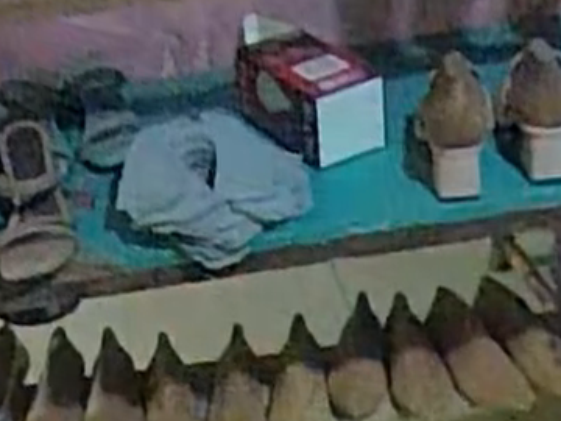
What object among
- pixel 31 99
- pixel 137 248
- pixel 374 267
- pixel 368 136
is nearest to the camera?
pixel 137 248

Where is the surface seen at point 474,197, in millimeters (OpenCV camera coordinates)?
(219, -15, 1357)

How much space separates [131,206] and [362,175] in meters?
0.286

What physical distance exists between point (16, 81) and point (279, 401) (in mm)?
602

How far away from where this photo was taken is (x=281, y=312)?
73.80 inches

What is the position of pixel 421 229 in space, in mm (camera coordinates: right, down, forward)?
(161, 23, 1365)

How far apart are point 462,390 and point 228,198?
633mm

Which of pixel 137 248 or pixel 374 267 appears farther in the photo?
pixel 374 267

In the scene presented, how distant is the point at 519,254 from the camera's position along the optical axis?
8.052 feet

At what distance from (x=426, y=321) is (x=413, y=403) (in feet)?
0.717

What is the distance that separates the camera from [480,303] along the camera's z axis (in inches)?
70.36

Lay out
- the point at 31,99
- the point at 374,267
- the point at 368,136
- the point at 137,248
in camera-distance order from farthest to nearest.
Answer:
1. the point at 374,267
2. the point at 31,99
3. the point at 368,136
4. the point at 137,248

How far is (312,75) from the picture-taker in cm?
153.9

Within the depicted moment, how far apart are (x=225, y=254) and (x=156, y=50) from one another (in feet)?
1.577

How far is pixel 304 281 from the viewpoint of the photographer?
1.831m

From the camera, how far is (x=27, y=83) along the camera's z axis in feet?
5.547

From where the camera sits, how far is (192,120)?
1548 mm

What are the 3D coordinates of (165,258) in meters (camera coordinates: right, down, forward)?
(-0.132, 0.055, 1.341)

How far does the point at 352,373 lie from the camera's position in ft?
5.667

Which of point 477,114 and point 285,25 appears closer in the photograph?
point 477,114

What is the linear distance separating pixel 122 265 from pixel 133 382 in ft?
1.726

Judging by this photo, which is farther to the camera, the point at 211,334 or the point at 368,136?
the point at 211,334

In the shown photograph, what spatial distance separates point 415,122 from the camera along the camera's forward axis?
148.3 cm
